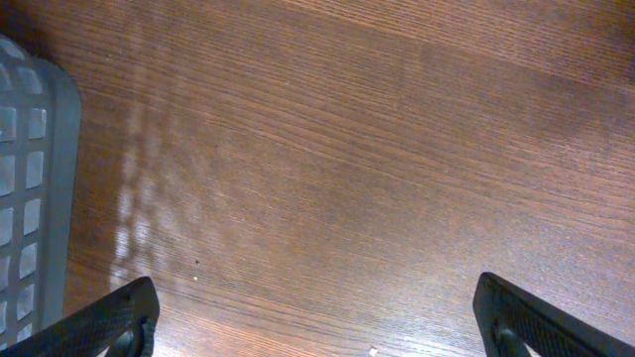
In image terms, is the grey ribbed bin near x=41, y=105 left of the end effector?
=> yes
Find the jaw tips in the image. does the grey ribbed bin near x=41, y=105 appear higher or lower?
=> higher
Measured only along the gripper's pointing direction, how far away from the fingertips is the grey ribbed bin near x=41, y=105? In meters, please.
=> roughly 0.154 m
